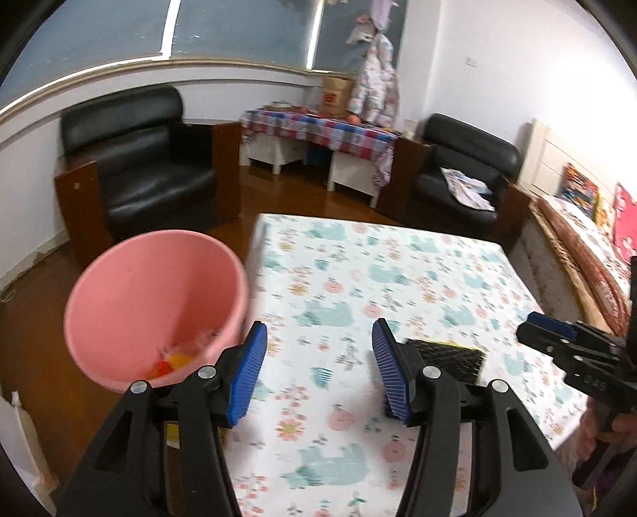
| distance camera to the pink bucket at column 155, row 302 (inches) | 12 |
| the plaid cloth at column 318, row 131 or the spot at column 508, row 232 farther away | plaid cloth at column 318, row 131 |
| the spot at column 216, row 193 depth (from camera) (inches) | 43 |
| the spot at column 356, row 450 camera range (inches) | 6 |
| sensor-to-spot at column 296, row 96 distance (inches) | 83 |
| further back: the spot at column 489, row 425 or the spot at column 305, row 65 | spot at column 305, row 65 |
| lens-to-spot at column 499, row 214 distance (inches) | 44 |
